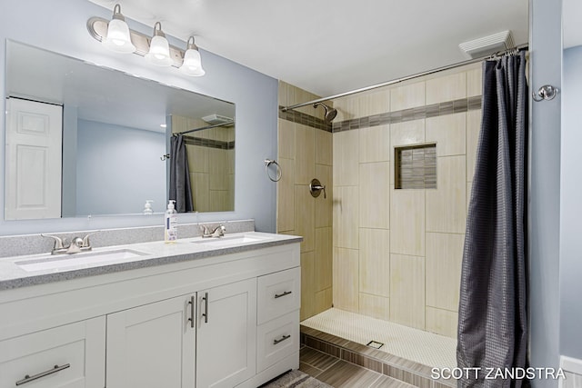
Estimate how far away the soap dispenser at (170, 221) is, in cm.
195.6
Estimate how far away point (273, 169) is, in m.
2.752
